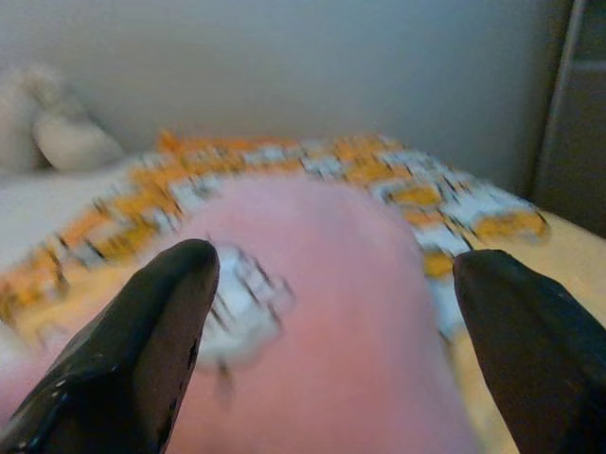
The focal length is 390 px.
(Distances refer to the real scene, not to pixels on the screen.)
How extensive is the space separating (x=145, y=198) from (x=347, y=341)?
0.716 metres

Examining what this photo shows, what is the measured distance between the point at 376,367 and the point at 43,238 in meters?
0.680

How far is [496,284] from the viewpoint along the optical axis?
8.3 cm

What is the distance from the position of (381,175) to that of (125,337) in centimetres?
82.7

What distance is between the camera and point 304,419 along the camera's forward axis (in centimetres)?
17.3

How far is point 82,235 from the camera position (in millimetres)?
644

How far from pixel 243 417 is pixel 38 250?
60.3 cm

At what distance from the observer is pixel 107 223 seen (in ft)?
2.274

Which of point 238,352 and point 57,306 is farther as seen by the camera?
point 57,306

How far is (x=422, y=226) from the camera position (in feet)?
1.973

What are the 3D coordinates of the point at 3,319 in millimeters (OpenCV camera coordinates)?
(-351, 105, 442)

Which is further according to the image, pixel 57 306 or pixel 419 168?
pixel 419 168

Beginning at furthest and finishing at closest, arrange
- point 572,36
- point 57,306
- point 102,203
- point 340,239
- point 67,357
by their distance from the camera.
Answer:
point 572,36 > point 102,203 > point 57,306 > point 340,239 > point 67,357

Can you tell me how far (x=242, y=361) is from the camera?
185mm

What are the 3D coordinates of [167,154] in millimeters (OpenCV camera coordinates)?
(-425, -223, 1164)

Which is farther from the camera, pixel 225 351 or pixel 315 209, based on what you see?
pixel 315 209

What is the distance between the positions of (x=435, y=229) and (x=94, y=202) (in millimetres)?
691

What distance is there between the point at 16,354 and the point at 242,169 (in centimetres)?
65.7

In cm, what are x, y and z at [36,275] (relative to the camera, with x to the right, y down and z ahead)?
(-36.2, 6.4, 51.1)

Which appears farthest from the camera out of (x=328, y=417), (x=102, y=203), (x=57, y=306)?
(x=102, y=203)

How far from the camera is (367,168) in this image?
0.905 metres

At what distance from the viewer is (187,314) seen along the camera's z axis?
8.2cm

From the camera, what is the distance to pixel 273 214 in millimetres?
303
